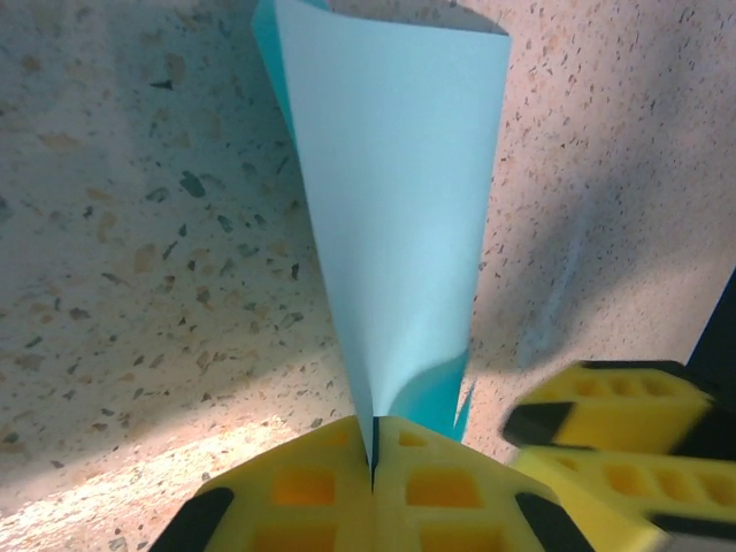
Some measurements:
Q1. Give me the range from the camera to the paper located at (391, 207).
A1. 10.5 cm

Q2. Find the distance between the spot at (209, 231) and the camera.
A2. 8.1 cm

Q3. Out of the spot at (390, 368) and the spot at (351, 125), which one is the farther away?
A3. the spot at (390, 368)

Q4. So how far away from us is the spot at (457, 27) in this picture?
A4. 10.0 cm

Q5. Do you think the spot at (518, 248) or the spot at (298, 405) is closer to the camera?
A5. the spot at (298, 405)

Q6. What depth would a depth sensor at the camera report for the spot at (384, 127)?
A6. 9.4 cm

